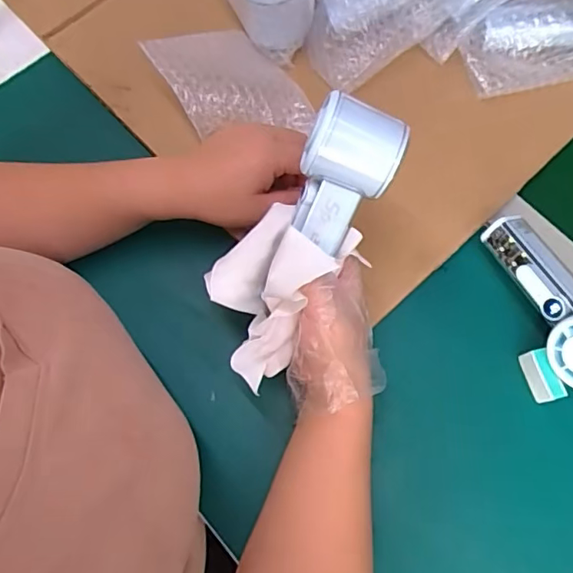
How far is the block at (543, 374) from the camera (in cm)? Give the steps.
Edge pixels: (529, 351), (553, 401)
Actual size ~ 4.5 cm
Size in the image = sqrt((553 - 529)**2 + (401 - 351)**2) = 55 px
Focal length ~ 530 px
Distance = focal length * actual size / size in the image = 530 * 4.5 / 55 = 43.4 cm
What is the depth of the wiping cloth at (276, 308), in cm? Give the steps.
Edge pixels: (353, 228), (234, 372)
Actual size ~ 13.3 cm
Size in the image = sqrt((353 - 234)**2 + (372 - 228)**2) = 187 px
Distance = focal length * actual size / size in the image = 530 * 13.3 / 187 = 37.7 cm
